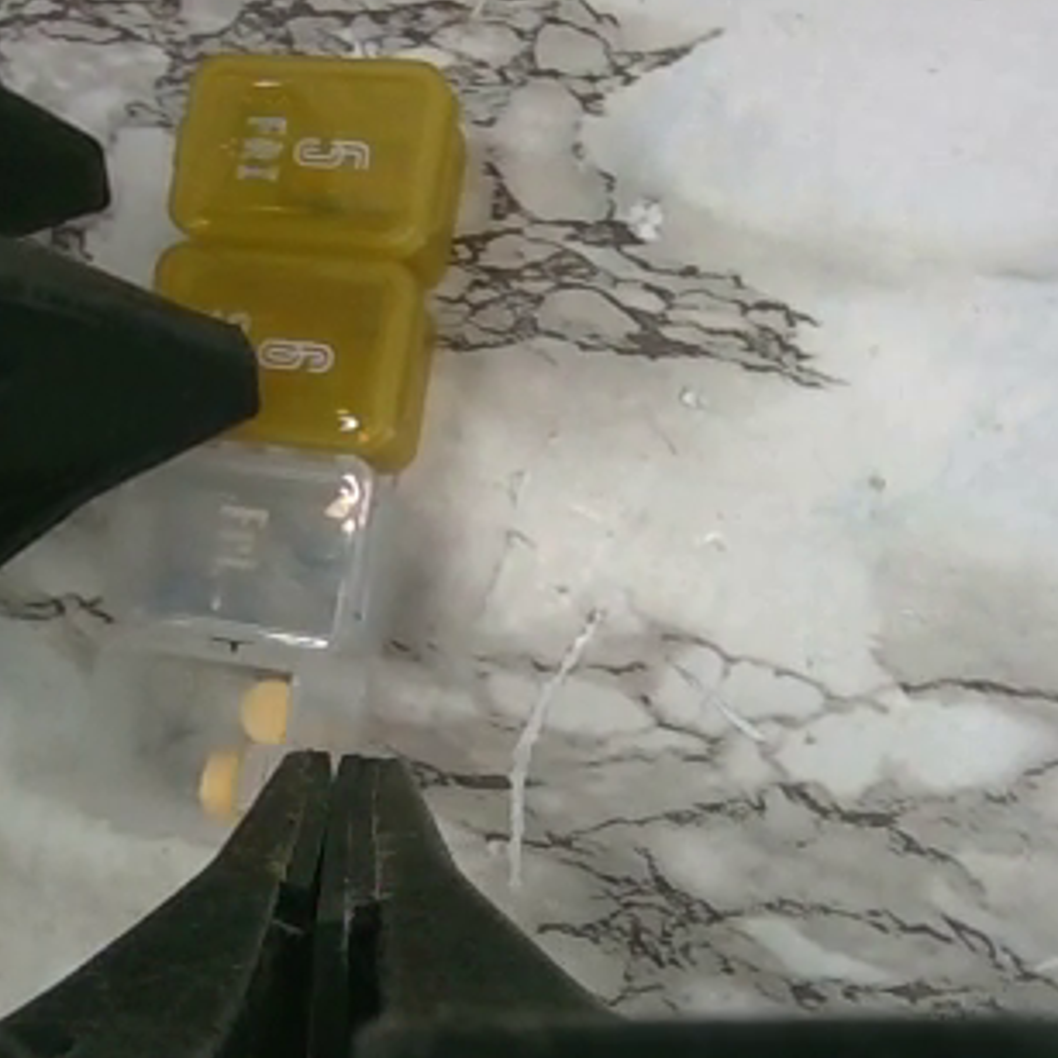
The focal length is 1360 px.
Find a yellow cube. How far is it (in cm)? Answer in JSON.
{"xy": [339, 329], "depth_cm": 19.3}
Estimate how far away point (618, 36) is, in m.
0.213
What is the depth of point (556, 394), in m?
0.209
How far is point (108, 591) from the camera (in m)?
0.225
